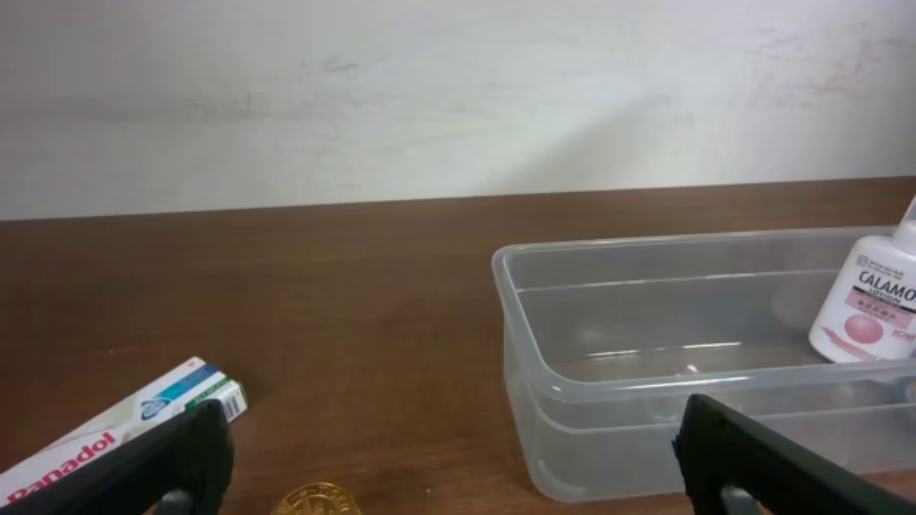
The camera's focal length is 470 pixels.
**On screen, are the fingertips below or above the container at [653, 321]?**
In the picture, the fingertips are below the container at [653, 321].

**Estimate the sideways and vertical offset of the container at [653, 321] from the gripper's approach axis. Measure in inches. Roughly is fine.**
You'd move 6 inches right and 5 inches down.

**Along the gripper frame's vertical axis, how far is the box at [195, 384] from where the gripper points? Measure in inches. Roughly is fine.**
Go 5 inches down.

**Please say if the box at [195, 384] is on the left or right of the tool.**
Hmm, left.

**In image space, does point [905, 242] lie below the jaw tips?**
No.

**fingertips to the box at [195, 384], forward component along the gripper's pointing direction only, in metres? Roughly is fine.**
About 0.16 metres, forward only.

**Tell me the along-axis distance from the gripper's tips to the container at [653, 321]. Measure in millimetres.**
222 millimetres.

